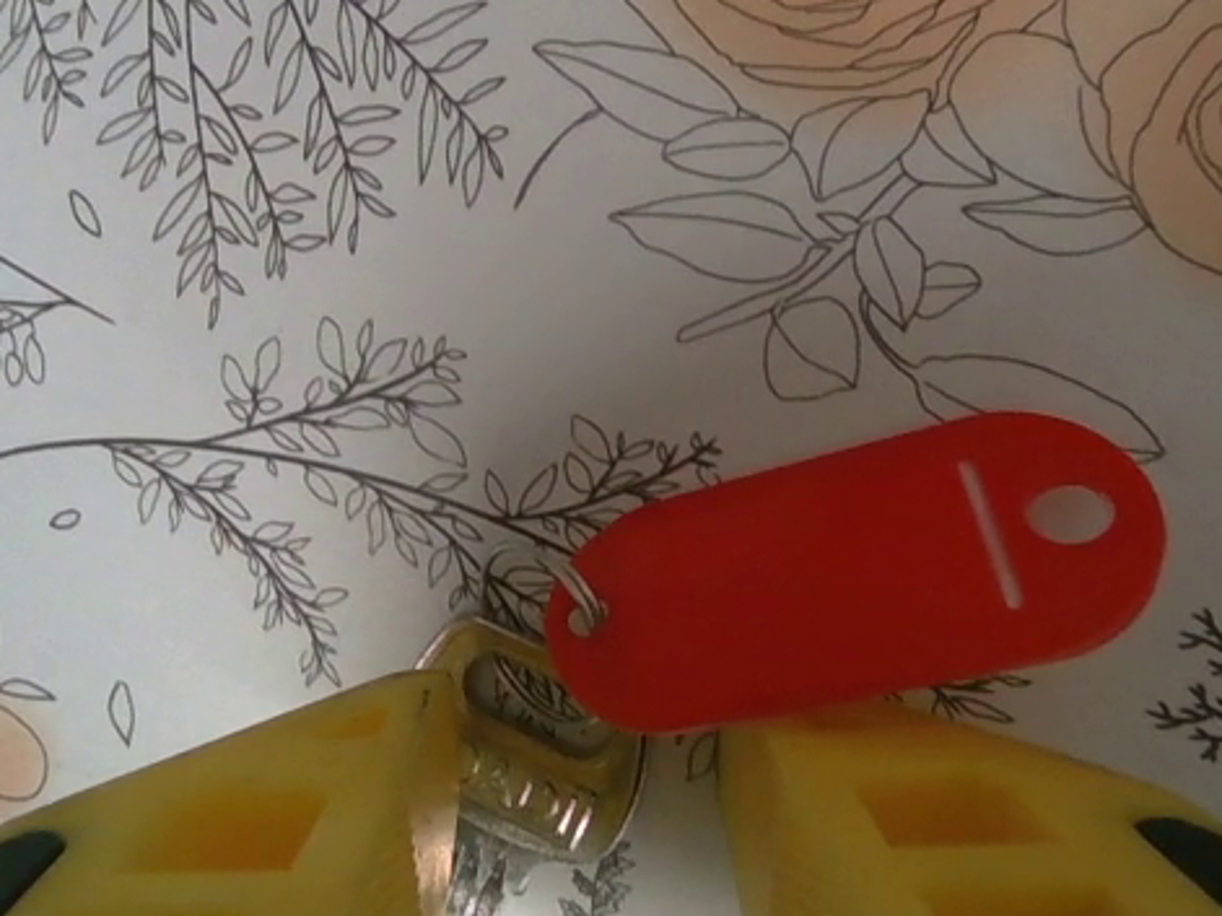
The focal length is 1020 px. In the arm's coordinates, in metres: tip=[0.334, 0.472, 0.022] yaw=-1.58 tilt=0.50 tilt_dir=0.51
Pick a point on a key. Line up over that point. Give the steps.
Key: at (520, 779)
Where the gripper would land: (591, 712)
Error right in the image ≈ -0.007 m
Error up in the image ≈ -0.007 m
Image right, in the arm's axes = (cos(yaw), sin(yaw)) = (cos(-1.58), sin(-1.58)) = (-0.009, -1.000)
Image up, in the arm's axes = (-sin(yaw), cos(yaw)) = (1.000, -0.009)
Move = error right · image right + error up · image up = -0.007 · (-0.009, -1.000) + (-0.007) · (1.000, -0.009) = (-0.007, 0.007) m
Goal = tip + move = (0.334, 0.472) + (-0.007, 0.007) = (0.327, 0.479) m
Length of the move = √((-0.007)² + 0.007²) = 0.010 m
Lined up to begin with (within 0.02 m)? 0.010 < 0.02, so yes
